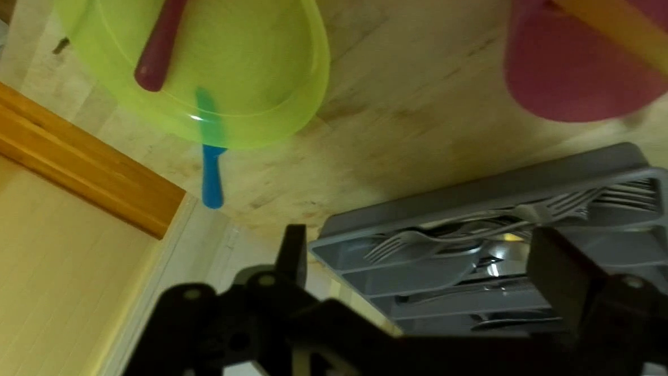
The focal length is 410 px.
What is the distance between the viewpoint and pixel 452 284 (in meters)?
0.454

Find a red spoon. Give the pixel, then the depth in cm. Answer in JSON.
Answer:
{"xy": [161, 41], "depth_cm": 30.0}

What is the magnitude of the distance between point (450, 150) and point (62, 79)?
339mm

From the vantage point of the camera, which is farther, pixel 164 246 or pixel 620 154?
pixel 164 246

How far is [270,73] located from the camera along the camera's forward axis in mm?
314

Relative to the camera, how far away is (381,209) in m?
0.410

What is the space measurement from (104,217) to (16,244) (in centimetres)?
46.6

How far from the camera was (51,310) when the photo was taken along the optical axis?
2254 mm

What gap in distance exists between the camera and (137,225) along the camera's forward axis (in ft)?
8.694

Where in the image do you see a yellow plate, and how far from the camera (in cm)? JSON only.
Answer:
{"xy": [255, 59], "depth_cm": 30.7}

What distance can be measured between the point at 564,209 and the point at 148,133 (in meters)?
0.371

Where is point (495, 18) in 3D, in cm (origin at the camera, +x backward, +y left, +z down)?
(-25.4, -9.8, -10.3)

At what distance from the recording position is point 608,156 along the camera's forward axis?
304mm

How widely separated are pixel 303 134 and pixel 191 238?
1.639m

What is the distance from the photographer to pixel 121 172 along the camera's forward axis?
7.180 ft

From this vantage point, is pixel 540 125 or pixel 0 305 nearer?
pixel 540 125

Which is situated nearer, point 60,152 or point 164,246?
point 164,246

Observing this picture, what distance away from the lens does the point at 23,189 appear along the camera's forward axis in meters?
2.357

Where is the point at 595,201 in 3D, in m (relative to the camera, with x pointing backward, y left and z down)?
(-0.323, -0.205, 0.010)
